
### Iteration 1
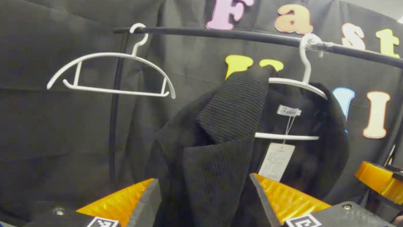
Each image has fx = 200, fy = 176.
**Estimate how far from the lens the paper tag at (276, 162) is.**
I'd say 13.0 inches.

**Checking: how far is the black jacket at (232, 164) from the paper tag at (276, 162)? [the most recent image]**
Somewhere around 6.3 inches.


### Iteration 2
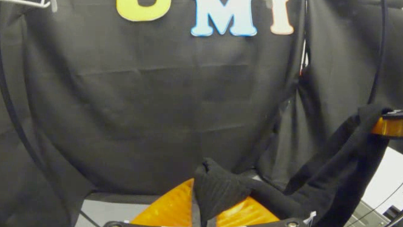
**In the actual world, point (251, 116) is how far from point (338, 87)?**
Straight line: 18.6 inches.

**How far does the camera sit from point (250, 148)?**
Looks like 35.7 inches.

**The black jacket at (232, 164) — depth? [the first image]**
I'd estimate 8.4 inches.

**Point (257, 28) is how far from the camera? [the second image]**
About 28.8 inches.

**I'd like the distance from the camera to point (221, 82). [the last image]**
Maybe 29.7 inches.

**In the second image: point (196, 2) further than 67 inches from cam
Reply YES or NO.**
NO

